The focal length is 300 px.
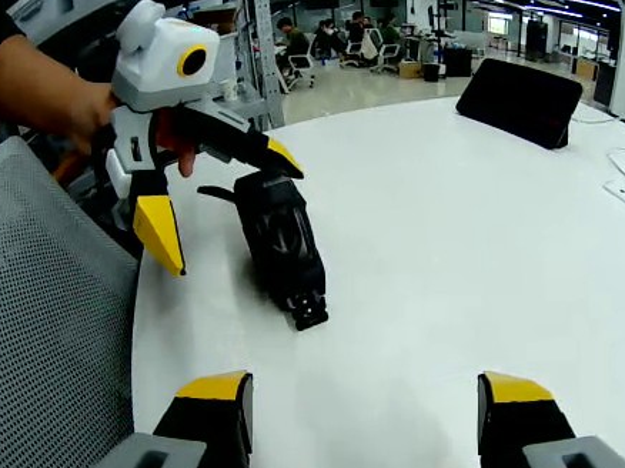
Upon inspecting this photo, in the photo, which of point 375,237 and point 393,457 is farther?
point 375,237

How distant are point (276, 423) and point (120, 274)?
0.732ft

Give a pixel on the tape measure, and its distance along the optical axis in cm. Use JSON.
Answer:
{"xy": [276, 236], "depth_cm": 19.5}

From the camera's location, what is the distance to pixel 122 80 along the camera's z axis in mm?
170

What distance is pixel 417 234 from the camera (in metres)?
0.26

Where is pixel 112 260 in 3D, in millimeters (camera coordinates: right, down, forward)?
(-213, 27, 269)

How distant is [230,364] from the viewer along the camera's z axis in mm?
191

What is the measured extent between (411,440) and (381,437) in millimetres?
17

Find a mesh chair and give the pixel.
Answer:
(16, 354)

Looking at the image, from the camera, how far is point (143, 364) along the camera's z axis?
7.71 inches

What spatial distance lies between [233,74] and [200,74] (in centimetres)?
105.8

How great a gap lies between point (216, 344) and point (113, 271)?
152 mm

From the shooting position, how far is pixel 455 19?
4.37 m

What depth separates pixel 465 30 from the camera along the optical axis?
4238 millimetres

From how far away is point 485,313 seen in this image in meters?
0.18

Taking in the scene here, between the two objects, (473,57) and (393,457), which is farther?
(473,57)

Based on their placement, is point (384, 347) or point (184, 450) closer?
point (184, 450)

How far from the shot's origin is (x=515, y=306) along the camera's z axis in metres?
0.18

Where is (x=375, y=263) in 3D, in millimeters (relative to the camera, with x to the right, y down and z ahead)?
(52, 24, 244)
